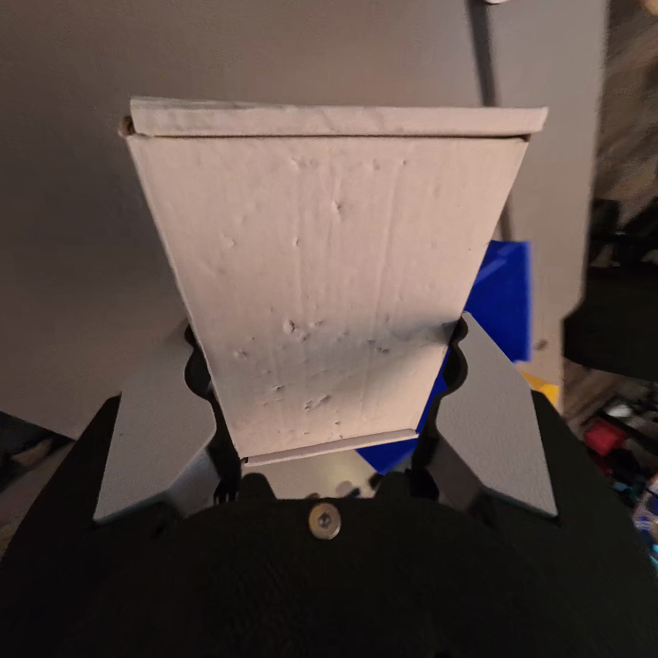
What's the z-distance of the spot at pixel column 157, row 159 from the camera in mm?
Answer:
65 mm from the camera.
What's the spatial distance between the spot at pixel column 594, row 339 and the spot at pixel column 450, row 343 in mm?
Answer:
About 1008 mm apart.
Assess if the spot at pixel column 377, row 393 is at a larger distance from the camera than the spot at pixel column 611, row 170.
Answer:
no
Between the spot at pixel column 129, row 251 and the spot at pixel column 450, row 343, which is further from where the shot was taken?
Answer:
My answer is the spot at pixel column 129, row 251.
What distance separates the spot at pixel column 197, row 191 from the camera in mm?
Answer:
It's about 70 mm away.
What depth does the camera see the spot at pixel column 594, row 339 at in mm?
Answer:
It's about 815 mm away.
